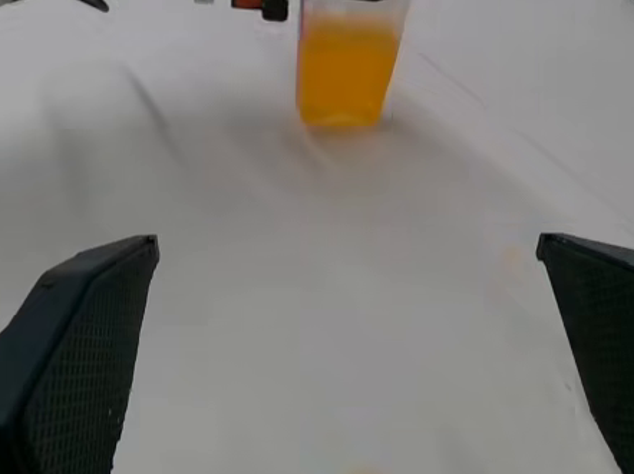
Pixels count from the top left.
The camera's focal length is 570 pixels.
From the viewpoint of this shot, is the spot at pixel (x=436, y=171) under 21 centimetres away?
No.
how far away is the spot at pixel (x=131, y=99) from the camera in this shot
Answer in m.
0.387 metres.
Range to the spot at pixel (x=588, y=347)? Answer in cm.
9.0 centimetres.
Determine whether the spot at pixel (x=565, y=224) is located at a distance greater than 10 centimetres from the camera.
Yes.
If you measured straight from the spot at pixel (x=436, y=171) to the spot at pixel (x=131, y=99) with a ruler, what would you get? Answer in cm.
21.6 centimetres.
